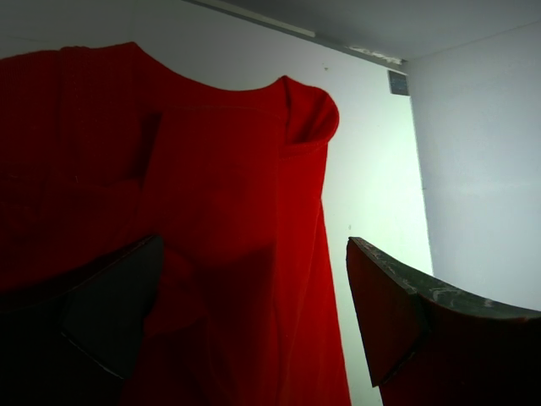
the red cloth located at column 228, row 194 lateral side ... left
